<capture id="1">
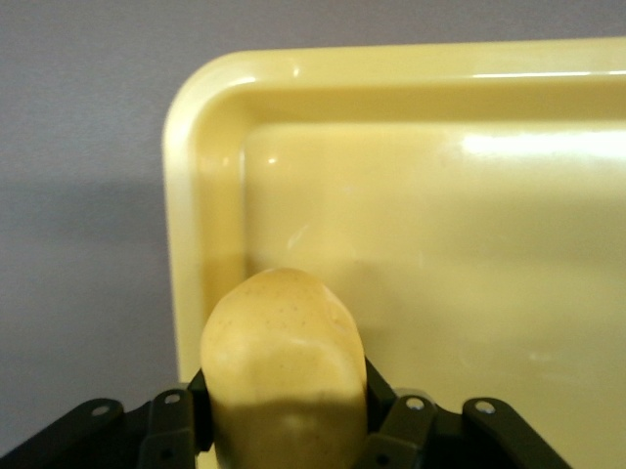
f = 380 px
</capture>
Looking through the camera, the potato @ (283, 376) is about 0.117 metres away.
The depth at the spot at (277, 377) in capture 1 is 0.117 metres.
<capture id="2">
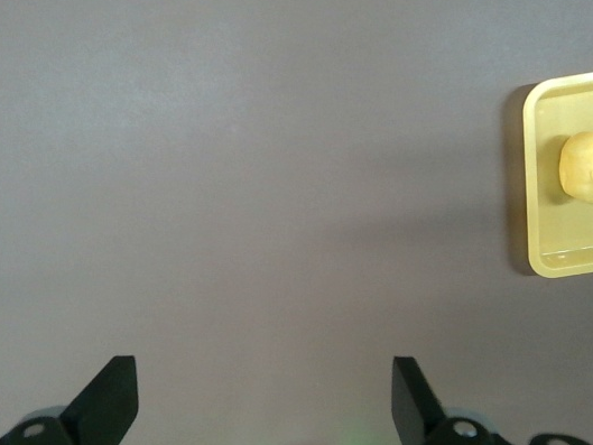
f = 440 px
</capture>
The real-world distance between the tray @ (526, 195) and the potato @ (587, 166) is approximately 0.076 metres.
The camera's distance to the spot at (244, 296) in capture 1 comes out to 0.130 metres.
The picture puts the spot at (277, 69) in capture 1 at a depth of 0.157 metres.
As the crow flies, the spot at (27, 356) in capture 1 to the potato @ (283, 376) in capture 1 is 0.197 metres.
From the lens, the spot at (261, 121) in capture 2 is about 0.571 metres away.
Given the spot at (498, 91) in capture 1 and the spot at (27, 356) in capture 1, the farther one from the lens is the spot at (27, 356) in capture 1.
